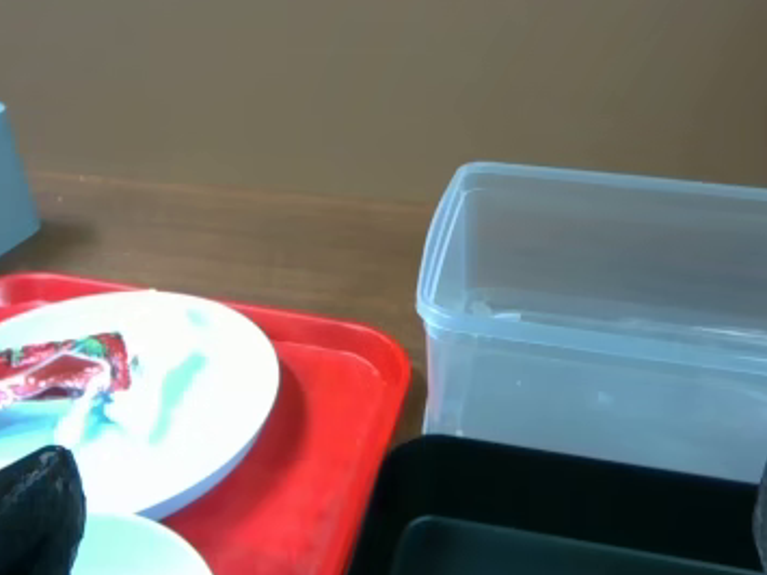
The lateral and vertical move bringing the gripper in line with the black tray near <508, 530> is two inches to the right and seven inches down.
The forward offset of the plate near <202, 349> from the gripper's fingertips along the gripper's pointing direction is eleven inches.
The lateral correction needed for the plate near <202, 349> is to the left.
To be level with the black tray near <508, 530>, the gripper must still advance six inches.
